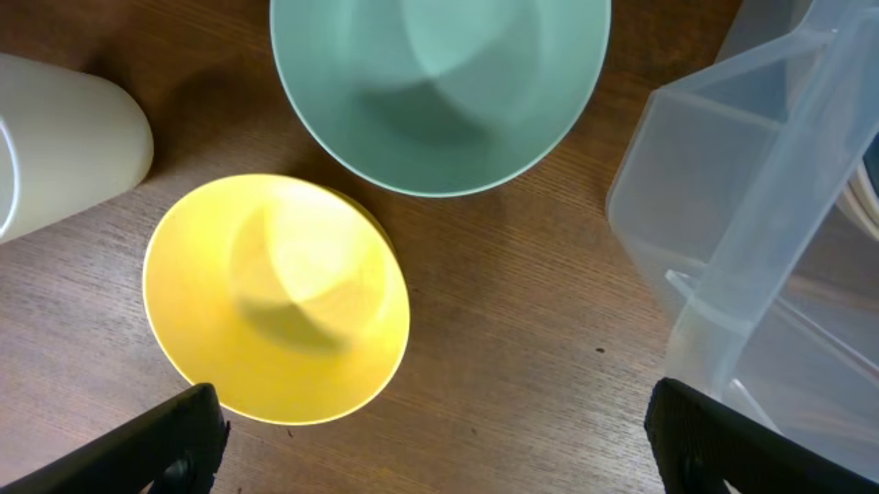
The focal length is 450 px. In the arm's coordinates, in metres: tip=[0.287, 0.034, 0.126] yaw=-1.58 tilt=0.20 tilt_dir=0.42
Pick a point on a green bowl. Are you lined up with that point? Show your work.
Green bowl: at (441, 87)
Spot straight below the gripper: (462, 241)
Gap right in the picture ≈ -0.012 m
Gap up in the picture ≈ 0.074 m
Picture right, in the arm's axes = (cos(yaw), sin(yaw)) = (cos(-1.58), sin(-1.58)) = (-0.009, -1.000)
Picture up, in the arm's axes = (-sin(yaw), cos(yaw)) = (1.000, -0.009)
Move = gap right · picture right + gap up · picture up = -0.012 · (-0.009, -1.000) + 0.074 · (1.000, -0.009) = (0.074, 0.011) m
New position = tip + move = (0.287, 0.034) + (0.074, 0.011) = (0.361, 0.045) m
Length of the move = √(0.074² + 0.011²) = 0.075 m
Lined up (within 0.02 m)? 0.075 ≥ 0.02, so no
